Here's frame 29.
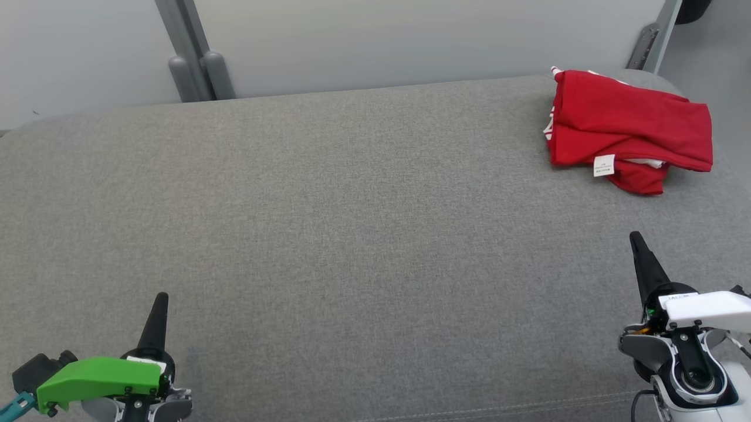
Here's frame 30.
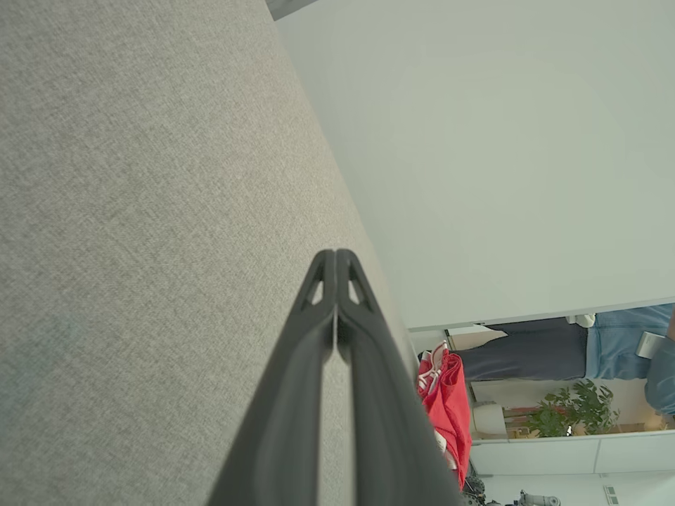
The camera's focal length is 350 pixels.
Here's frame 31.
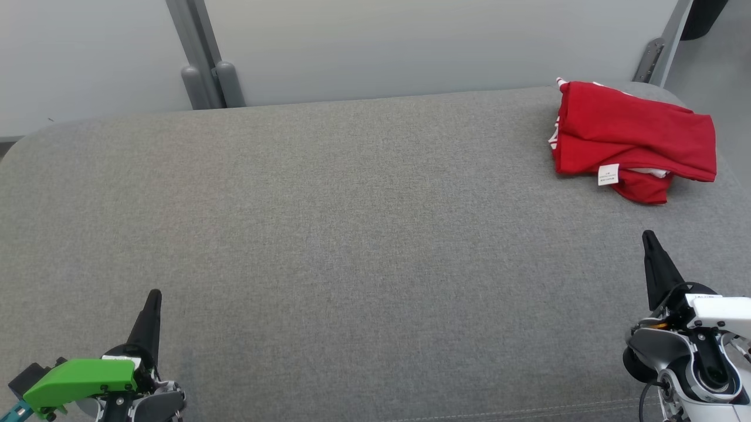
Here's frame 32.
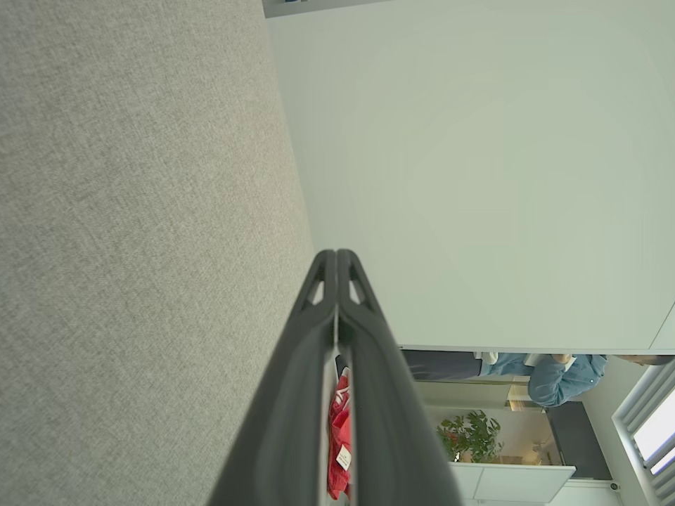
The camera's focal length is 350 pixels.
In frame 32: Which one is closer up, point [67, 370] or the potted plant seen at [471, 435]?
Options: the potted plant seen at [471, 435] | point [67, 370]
point [67, 370]
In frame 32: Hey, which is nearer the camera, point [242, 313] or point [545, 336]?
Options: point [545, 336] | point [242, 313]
point [242, 313]
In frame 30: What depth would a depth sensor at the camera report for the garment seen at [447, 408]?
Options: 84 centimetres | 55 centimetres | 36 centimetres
55 centimetres
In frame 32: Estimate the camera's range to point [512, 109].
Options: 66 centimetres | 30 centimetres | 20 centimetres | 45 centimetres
66 centimetres
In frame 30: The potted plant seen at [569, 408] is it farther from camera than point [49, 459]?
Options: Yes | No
Yes
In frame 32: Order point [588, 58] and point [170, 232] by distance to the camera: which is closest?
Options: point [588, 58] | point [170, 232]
point [170, 232]
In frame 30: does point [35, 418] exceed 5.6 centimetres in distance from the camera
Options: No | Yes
Yes
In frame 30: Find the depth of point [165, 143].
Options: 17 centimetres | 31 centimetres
17 centimetres
